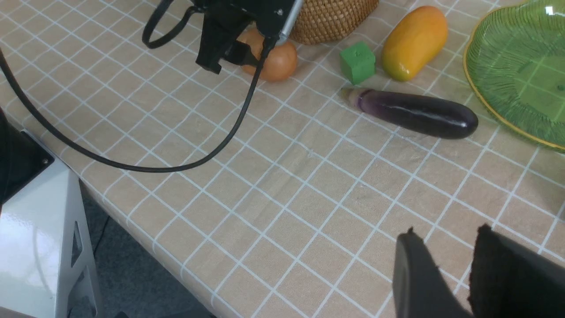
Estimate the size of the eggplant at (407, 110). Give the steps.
Actual span: about 16.9 cm
Edge pixels: (341, 95), (476, 126)
Span in the image = sqrt((476 - 341)^2 + (126 - 95)^2) = 139 px
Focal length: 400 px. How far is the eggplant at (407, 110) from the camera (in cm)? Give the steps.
Depth = focal length * actual span / span in the image = 400 * 16.9 / 139 = 48.6 cm
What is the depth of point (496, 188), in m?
0.44
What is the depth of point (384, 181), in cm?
46.2
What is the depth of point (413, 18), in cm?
51.7
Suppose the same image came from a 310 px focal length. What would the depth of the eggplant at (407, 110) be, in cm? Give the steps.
Depth = focal length * actual span / span in the image = 310 * 16.9 / 139 = 37.7 cm
